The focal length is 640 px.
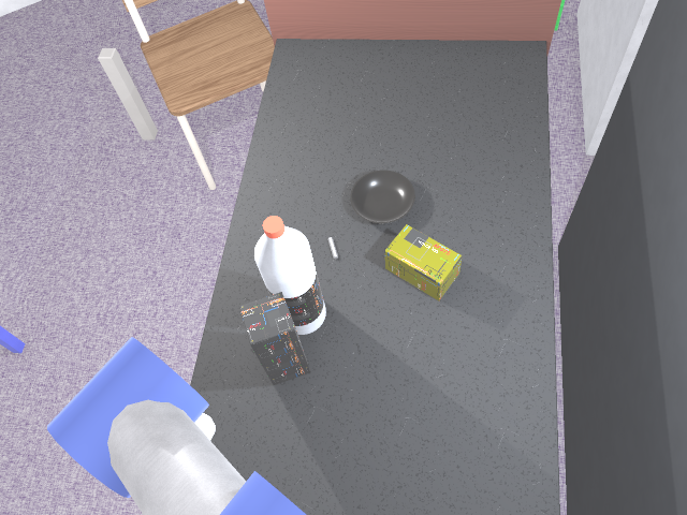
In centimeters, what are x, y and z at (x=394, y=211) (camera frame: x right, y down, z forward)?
(10.1, -9.1, 128.1)

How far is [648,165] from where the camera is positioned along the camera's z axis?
4.462 ft

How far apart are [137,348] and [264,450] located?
2.116 ft

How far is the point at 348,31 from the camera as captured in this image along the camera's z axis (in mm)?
1517

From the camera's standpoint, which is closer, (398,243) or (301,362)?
(301,362)

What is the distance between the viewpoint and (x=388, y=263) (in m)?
1.20

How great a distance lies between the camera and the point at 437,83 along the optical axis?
1.44m

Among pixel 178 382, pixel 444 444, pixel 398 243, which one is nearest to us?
pixel 178 382

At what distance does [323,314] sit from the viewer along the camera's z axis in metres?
1.17

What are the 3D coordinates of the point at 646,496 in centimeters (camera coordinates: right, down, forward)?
(56.8, 44.8, 123.1)

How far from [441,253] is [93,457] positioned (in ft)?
2.63

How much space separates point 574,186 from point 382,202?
4.393 ft

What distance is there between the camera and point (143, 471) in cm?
41.5

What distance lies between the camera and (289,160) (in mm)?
1373

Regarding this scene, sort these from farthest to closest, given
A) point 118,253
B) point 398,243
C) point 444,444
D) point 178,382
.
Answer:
1. point 118,253
2. point 398,243
3. point 444,444
4. point 178,382

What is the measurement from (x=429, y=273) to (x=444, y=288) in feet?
0.17

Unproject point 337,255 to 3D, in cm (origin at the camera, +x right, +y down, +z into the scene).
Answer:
(-1.2, -0.3, 124.0)

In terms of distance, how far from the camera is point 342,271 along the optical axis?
1.23 m

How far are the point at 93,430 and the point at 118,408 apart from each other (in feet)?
0.07

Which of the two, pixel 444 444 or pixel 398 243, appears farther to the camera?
pixel 398 243

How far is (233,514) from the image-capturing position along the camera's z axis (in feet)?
1.18

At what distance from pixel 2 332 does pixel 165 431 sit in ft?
6.51

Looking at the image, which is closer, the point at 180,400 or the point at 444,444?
the point at 180,400
